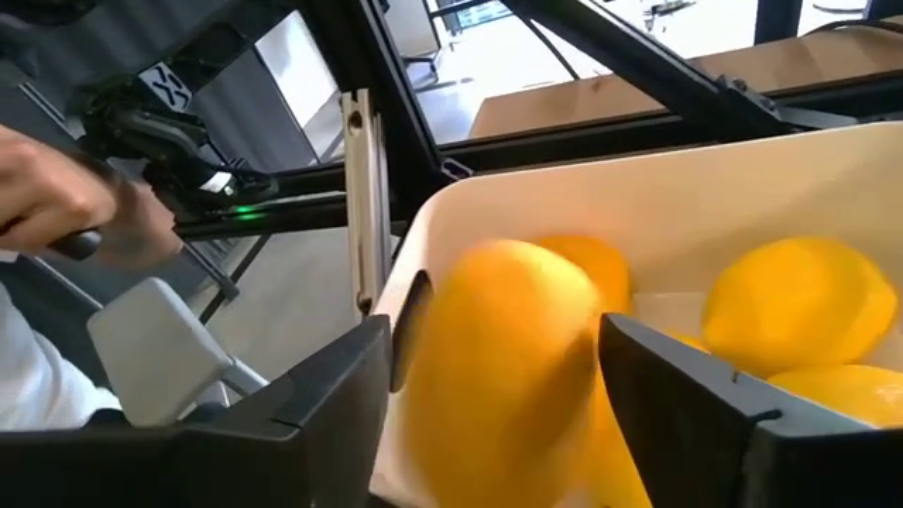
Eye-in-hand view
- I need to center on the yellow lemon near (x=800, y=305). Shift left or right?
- right
